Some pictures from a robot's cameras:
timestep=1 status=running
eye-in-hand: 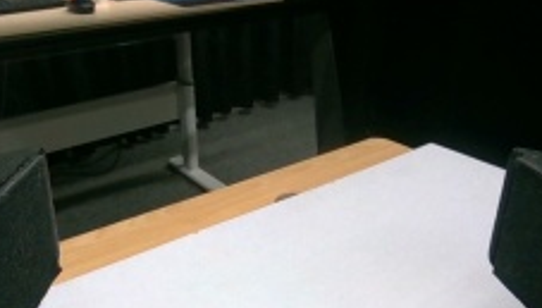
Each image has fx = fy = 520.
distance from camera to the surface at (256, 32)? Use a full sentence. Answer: The range from the camera to the surface at (256, 32) is 8.5 feet.
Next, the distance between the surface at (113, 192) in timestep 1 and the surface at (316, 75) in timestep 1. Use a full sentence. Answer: Between the surface at (113, 192) in timestep 1 and the surface at (316, 75) in timestep 1, the distance is 3.0 feet.
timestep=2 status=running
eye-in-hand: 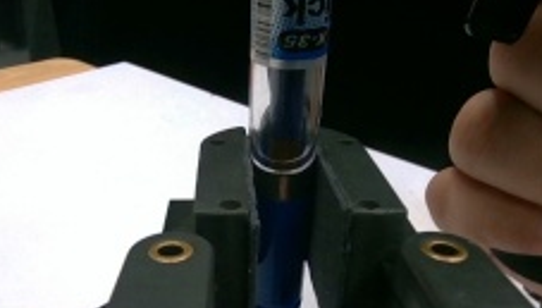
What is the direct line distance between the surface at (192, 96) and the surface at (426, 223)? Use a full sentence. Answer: As the crow flies, the surface at (192, 96) to the surface at (426, 223) is 0.9 feet.
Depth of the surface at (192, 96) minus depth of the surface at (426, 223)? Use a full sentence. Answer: Behind the surface at (426, 223), at a greater camera distance, sits the surface at (192, 96), by 0.5 feet.
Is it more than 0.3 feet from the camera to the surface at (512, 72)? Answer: Yes
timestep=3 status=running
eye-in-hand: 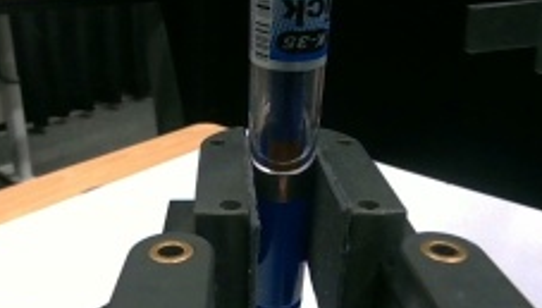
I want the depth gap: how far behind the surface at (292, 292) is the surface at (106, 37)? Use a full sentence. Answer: Depth-wise, the surface at (106, 37) exceeds the surface at (292, 292) by 7.7 feet.
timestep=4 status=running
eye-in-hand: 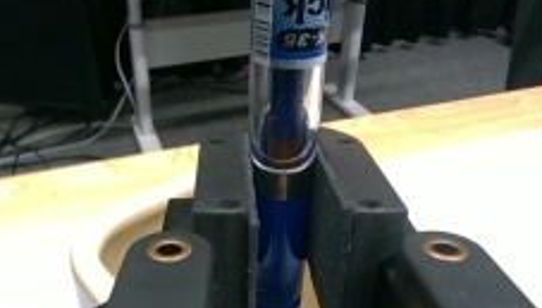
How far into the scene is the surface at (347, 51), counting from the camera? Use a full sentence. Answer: The camera is separated from the surface at (347, 51) by 6.1 feet.
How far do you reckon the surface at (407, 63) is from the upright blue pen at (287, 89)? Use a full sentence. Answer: The surface at (407, 63) and the upright blue pen at (287, 89) sit about 7.8 feet from each other.
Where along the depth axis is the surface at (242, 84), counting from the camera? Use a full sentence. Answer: The estimated depth of the surface at (242, 84) from the camera is 7.2 feet.
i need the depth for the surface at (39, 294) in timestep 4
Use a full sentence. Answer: The camera is separated from the surface at (39, 294) in timestep 4 by 0.8 feet.
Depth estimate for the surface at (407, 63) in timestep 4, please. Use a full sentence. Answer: Looking through the camera, the surface at (407, 63) in timestep 4 is about 7.7 feet away.
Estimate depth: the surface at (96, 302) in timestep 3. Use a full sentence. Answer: From where the picture was taken, the surface at (96, 302) in timestep 3 is about 1.1 feet away.
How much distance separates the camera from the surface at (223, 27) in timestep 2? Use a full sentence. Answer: The image puts the surface at (223, 27) in timestep 2 at a depth of 4.0 feet.
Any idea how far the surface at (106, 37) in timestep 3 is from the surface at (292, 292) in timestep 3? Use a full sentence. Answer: Taking depth into account, the surface at (106, 37) in timestep 3 and the surface at (292, 292) in timestep 3 are 8.4 feet apart.
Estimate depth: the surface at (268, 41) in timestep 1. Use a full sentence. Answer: From where the picture was taken, the surface at (268, 41) in timestep 1 is about 8.7 feet away.
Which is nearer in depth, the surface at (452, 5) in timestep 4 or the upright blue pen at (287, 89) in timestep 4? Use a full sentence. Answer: Comparing the surface at (452, 5) in timestep 4 and the upright blue pen at (287, 89) in timestep 4, the smaller distance from the camera belongs to the upright blue pen at (287, 89) in timestep 4.
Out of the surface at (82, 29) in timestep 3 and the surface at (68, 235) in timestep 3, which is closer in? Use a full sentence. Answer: Checking the surface at (82, 29) in timestep 3 against the surface at (68, 235) in timestep 3, the one with less depth is the surface at (68, 235) in timestep 3.
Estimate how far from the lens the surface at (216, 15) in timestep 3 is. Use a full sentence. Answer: The z-distance from the camera to the surface at (216, 15) in timestep 3 is 4.9 feet.
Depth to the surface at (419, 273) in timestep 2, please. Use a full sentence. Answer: From where the picture was taken, the surface at (419, 273) in timestep 2 is about 0.2 feet away.
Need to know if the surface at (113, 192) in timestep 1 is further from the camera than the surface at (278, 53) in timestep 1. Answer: No
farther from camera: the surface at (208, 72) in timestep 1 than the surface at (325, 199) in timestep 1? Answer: Yes
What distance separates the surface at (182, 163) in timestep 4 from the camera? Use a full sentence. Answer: Along the camera's viewing axis, the surface at (182, 163) in timestep 4 is 1.3 feet out.
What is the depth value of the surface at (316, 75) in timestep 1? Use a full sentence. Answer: Seen from the camera, the surface at (316, 75) in timestep 1 lies at a depth of 5.6 feet.
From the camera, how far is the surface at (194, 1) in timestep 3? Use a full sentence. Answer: Measured from the camera, the surface at (194, 1) in timestep 3 is 4.8 feet away.
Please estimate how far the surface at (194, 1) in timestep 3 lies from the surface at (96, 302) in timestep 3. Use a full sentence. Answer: The estimated distance from the surface at (96, 302) in timestep 3 to the surface at (194, 1) in timestep 3 is 4.1 feet.
